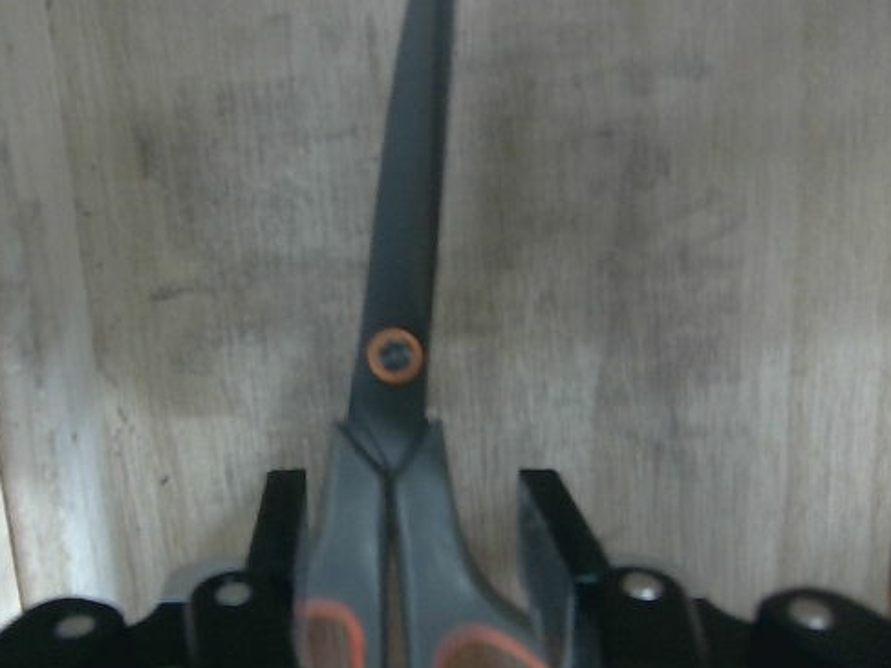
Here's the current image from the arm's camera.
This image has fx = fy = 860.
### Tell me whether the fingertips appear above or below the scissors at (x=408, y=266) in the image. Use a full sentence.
In the image, the fingertips are below the scissors at (x=408, y=266).

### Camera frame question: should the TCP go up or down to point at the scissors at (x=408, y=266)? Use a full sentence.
In this camera frame, the fingers aim at the scissors at (x=408, y=266) once they move up.

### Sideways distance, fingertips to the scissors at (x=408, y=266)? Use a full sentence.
The side offset from the fingertips to the scissors at (x=408, y=266) works out to 0.1cm to the left.

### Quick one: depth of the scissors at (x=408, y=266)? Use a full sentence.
The picture puts the scissors at (x=408, y=266) at a depth of 17.1cm.

